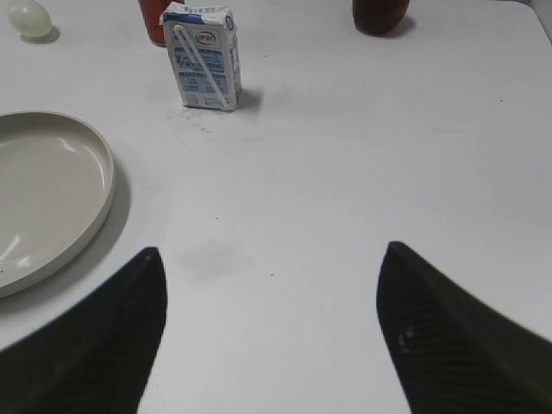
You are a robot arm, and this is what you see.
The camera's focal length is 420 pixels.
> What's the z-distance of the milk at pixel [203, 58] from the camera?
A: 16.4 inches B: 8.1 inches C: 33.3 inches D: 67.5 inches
A
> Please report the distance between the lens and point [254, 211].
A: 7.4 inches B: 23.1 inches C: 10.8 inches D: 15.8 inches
D
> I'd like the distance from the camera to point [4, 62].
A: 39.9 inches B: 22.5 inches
B
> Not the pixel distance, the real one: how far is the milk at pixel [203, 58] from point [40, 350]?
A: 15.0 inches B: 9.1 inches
A
